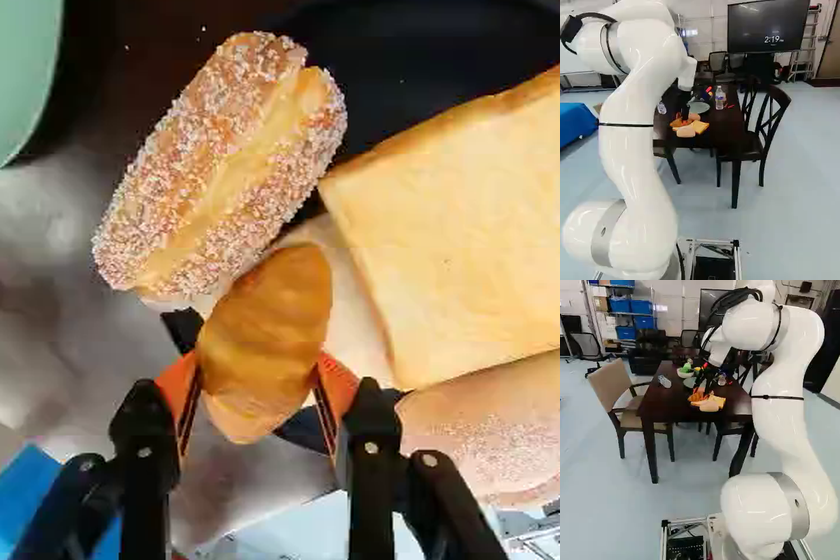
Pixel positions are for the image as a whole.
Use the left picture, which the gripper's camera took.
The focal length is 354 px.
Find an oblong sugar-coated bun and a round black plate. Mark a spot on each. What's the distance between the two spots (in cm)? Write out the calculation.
Oblong sugar-coated bun: pixel (220, 163), depth ~ 12.1 cm
Round black plate: pixel (403, 66), depth ~ 14.0 cm
Gap in the image plane ~ 8.5 cm
Depth gap = 14.0 - 12.1 = 1.9 cm
Straight-line distance = sqrt(gap in the image plane**2 + depth gap**2) = sqrt(8.5**2 + 1.9**2) = 8.7 cm
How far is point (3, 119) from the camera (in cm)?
19.7
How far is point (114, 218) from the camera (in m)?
0.139
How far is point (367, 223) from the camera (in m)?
0.143
